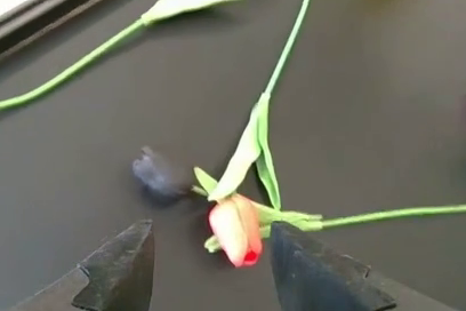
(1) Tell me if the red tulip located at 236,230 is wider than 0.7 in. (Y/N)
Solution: Y
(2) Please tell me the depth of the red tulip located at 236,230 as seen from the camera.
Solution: around 0.252 m
